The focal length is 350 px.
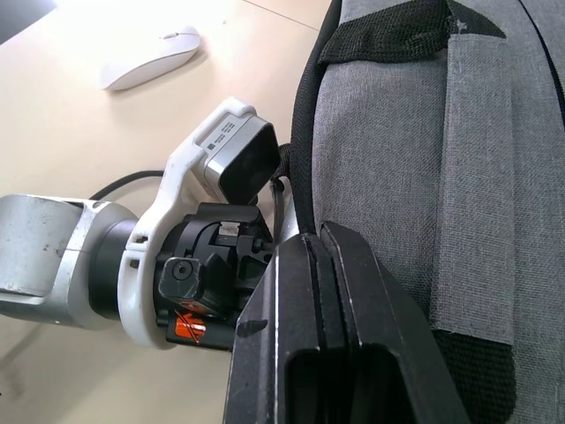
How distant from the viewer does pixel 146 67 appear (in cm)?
34.6

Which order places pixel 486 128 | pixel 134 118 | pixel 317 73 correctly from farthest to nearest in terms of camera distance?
pixel 134 118 → pixel 317 73 → pixel 486 128

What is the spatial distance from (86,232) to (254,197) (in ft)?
0.261

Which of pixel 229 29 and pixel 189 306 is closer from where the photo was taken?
pixel 189 306

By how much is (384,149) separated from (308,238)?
4.3cm

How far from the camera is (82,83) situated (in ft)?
1.294

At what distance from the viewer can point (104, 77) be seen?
361 mm

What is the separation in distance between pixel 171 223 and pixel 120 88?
27.5 cm

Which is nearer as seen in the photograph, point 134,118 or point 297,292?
point 297,292

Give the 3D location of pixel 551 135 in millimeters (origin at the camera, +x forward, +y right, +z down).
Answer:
(109, 84, -22)

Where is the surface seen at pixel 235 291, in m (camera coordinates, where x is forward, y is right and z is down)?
(0.128, -0.018, 0.032)

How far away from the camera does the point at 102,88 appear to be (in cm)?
35.4

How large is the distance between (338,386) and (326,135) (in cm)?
8.0

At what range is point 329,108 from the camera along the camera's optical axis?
4.81 inches

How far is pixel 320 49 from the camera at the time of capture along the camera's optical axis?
144mm

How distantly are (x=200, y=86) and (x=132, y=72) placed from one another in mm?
74

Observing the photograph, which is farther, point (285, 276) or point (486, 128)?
point (486, 128)

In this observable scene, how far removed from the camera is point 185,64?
363 mm

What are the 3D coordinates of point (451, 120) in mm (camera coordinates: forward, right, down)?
(107, 51, -26)

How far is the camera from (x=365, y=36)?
13.5 cm

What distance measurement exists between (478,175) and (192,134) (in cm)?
12.1

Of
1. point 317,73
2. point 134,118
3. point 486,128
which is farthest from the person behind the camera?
point 134,118

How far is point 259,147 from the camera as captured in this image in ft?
0.544
